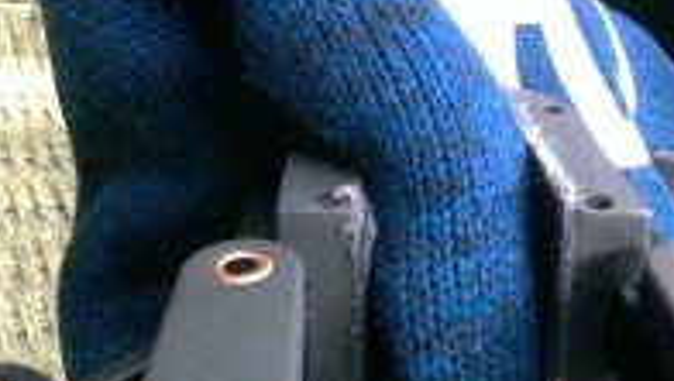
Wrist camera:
Prompt: Along the viewing direction, how far away is the surface at (658,80)? Use a full sentence.
Response: From the viewpoint of this photo, the surface at (658,80) is 0.222 m away.

Prompt: The surface at (156,197) vs the surface at (514,338): is the first one nearer the camera?
Response: No.

Prompt: I'd like the distance from the camera to the surface at (555,283). Use a full sentence.
Response: Along the camera's viewing axis, the surface at (555,283) is 0.078 m out.

Prompt: What's the camera depth reading for the surface at (287,296)? Use a full sentence.
Response: The scene depth at the surface at (287,296) is 0.068 m.

Prompt: At what distance from the camera does the cloth at (359,121) appear? Use a full sentence.
Response: The cloth at (359,121) appears at a camera distance of 0.080 m.

Prompt: What is the Euclidean distance between the cloth at (359,121) and the surface at (555,283)? Use a full sentence.
Response: As the crow flies, the cloth at (359,121) to the surface at (555,283) is 0.026 m.

Prompt: In the actual world, the surface at (514,338) is how far from the surface at (345,228)? Use a full sentence.
Response: From the surface at (514,338) to the surface at (345,228) it is 0.021 m.

